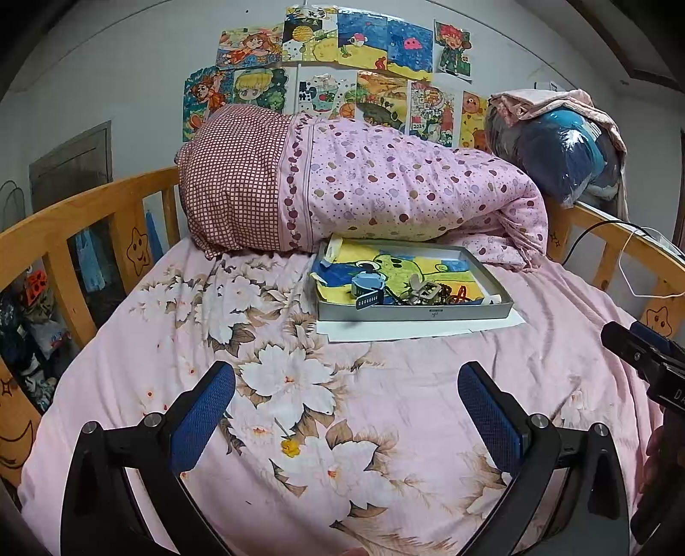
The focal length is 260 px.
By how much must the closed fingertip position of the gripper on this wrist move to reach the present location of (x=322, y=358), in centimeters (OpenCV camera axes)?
(-2.7, 5.5, 19.7)

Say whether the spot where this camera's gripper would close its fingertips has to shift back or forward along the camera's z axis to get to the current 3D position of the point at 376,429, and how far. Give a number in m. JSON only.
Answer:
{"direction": "forward", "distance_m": 0.107}

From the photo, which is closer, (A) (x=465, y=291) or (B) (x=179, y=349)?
(B) (x=179, y=349)

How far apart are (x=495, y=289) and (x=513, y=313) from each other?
64 mm

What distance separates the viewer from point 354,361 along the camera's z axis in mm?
326

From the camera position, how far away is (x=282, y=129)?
0.538 metres

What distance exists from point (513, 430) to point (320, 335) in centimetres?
32.3

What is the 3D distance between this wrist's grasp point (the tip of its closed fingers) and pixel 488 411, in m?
0.076

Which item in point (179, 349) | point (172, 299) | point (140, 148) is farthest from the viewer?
point (140, 148)

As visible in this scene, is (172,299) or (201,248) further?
(201,248)

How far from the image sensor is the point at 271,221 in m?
0.517

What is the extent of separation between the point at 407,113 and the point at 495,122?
1.679 feet

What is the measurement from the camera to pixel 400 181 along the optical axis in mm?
514

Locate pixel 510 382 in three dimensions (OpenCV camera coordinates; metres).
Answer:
(0.225, 0.127, 0.288)

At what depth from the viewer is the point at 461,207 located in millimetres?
513

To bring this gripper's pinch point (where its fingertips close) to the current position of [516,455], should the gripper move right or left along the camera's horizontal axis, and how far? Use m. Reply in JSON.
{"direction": "right", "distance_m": 0.051}

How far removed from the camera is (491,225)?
2.021 ft

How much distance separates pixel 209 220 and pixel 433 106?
1.220 meters

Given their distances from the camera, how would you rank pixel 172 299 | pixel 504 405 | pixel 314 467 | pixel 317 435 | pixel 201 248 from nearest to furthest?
1. pixel 504 405
2. pixel 314 467
3. pixel 317 435
4. pixel 172 299
5. pixel 201 248

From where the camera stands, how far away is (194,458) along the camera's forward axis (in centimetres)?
6.5

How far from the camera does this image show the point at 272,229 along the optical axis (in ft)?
1.735

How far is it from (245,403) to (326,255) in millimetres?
377

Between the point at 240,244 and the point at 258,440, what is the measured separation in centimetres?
45.9

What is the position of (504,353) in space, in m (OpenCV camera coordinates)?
(0.245, 0.099, 0.339)

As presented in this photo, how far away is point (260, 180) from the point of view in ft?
1.620

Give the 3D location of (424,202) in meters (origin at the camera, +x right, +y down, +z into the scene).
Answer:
(0.165, -0.178, 0.506)
